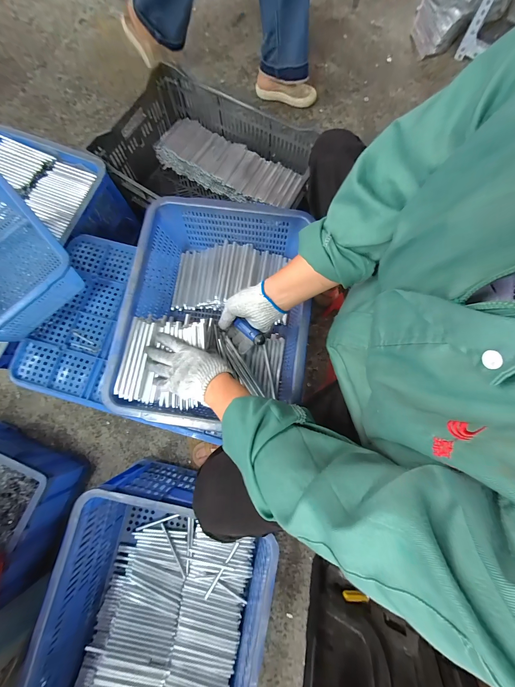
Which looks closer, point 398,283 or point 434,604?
point 434,604

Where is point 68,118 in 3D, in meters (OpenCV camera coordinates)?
(-0.774, -0.920, 1.061)

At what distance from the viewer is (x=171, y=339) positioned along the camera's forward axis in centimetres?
45.8

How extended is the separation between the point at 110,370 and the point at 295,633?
0.86 metres

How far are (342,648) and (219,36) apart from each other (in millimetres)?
2154

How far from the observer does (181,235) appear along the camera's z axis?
23.88 inches

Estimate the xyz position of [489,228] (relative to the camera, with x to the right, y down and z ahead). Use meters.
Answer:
(0.146, -0.072, 0.163)

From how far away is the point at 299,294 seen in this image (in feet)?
1.24

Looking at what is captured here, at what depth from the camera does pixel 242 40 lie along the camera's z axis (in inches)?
45.69

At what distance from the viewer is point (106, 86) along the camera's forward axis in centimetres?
109.1

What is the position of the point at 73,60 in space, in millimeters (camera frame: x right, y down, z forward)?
(-803, -1235, 1133)

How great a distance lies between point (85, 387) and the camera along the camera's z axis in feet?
1.94

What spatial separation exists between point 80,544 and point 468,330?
0.79m

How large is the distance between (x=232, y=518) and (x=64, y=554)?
45.2cm

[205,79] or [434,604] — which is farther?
[205,79]

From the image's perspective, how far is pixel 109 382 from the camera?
463 mm

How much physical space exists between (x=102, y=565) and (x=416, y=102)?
1.97 metres

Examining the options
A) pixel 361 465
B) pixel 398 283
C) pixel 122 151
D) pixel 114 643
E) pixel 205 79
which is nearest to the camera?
pixel 361 465

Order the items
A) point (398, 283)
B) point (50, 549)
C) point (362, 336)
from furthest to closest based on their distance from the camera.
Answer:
1. point (50, 549)
2. point (362, 336)
3. point (398, 283)

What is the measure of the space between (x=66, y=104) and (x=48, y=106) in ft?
0.23

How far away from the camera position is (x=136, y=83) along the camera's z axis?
1092mm

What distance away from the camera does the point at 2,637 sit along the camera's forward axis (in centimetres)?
47.4
